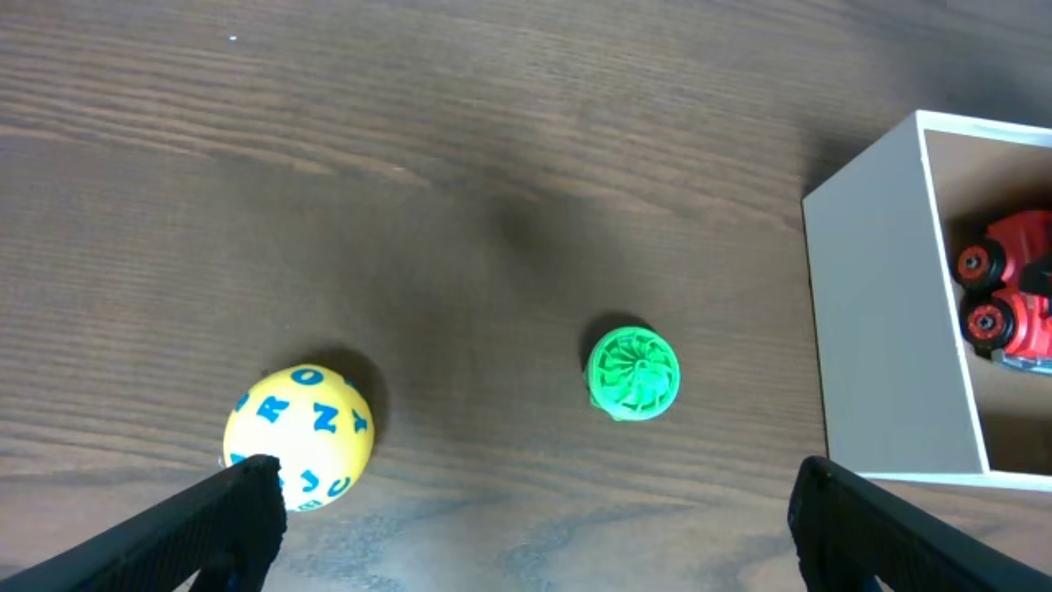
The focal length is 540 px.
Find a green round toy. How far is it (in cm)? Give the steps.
Position in the image: (633, 367)
Endpoints: (585, 373), (679, 373)
Size in pixels = 679 − 585 = 94 px
Physical size ≈ 5.2 cm
Depth = focal length × physical size / size in pixels = 540 × 5.2 / 94 = 29.9 cm
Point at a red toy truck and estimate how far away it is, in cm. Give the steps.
Position in the image: (1003, 265)
Endpoints: (1002, 219), (1002, 364)
Size in pixels = 364 − 219 = 145 px
Physical size ≈ 9.5 cm
Depth = focal length × physical size / size in pixels = 540 × 9.5 / 145 = 35.4 cm
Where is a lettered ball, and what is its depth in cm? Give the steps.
Position in the image: (301, 418)
Endpoints: (247, 393), (359, 474)
Size in pixels = √((359 − 247)² + (474 − 393)²) = 138 px
Physical size ≈ 6.2 cm
Depth = focal length × physical size / size in pixels = 540 × 6.2 / 138 = 24.3 cm
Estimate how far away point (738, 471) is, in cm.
31.3
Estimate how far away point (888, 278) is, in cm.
28.6
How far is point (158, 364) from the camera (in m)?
0.288
